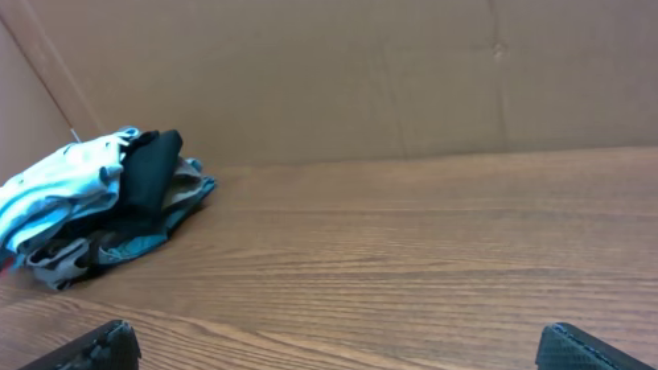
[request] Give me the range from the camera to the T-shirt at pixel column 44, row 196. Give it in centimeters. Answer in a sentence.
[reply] The distance between the lens and the T-shirt at pixel column 44, row 196 is 50.0cm.
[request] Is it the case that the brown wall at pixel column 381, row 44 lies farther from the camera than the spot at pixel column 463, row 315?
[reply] yes
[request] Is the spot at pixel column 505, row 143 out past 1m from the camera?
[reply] no
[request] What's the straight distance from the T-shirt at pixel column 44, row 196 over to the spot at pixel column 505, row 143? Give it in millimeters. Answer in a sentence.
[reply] The T-shirt at pixel column 44, row 196 and the spot at pixel column 505, row 143 are 594mm apart.
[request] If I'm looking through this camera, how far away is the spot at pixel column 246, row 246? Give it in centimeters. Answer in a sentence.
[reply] Along the camera's viewing axis, the spot at pixel column 246, row 246 is 54.0cm out.
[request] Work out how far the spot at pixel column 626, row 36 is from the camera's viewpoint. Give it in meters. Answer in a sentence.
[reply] The estimated depth of the spot at pixel column 626, row 36 from the camera is 0.485m.
